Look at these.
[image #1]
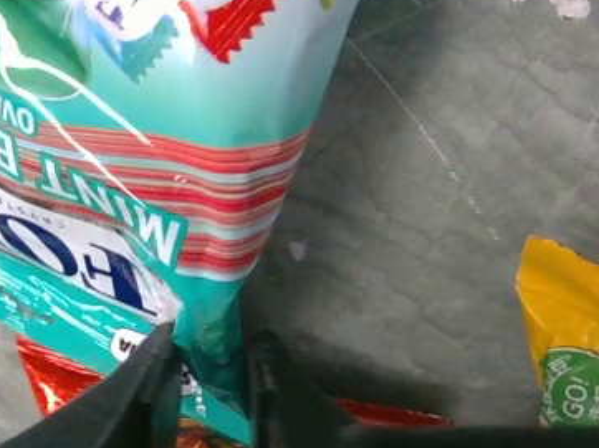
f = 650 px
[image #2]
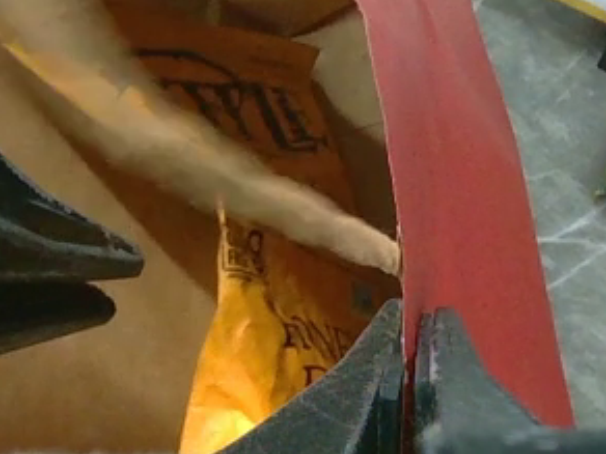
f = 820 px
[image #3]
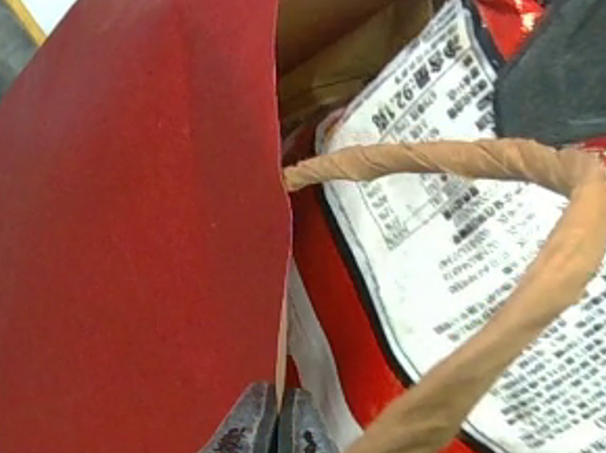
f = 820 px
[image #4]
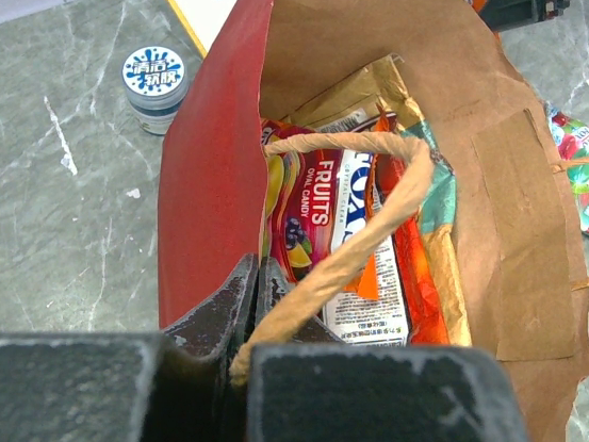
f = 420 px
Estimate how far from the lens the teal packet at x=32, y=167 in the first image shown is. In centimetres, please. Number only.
12
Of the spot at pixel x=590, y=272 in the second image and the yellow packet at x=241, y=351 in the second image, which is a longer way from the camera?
spot at pixel x=590, y=272 in the second image
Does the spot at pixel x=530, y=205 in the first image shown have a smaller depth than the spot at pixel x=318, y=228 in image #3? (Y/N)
Y
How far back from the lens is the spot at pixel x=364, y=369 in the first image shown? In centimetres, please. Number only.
15
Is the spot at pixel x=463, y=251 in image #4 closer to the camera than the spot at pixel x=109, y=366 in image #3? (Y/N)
N
